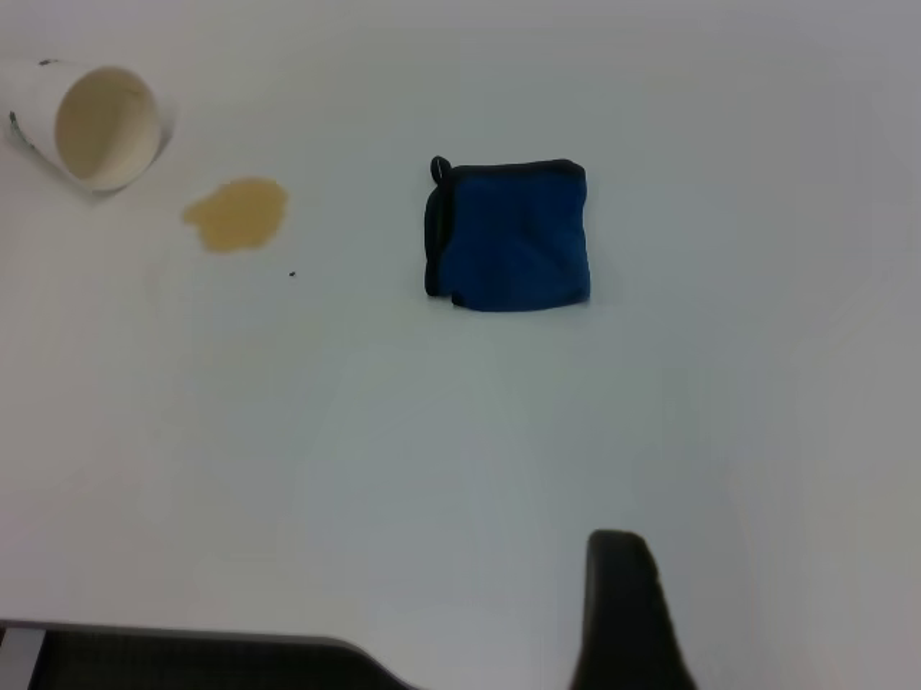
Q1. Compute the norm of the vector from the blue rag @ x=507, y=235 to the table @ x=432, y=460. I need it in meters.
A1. about 0.168 m

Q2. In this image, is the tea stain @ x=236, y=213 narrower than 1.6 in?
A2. no

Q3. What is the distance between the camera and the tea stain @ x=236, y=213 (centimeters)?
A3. about 64.1 cm

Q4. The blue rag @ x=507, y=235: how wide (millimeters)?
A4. about 109 mm

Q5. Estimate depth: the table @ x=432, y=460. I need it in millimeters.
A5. about 527 mm

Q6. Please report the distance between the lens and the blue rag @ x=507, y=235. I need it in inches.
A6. about 23.4 in

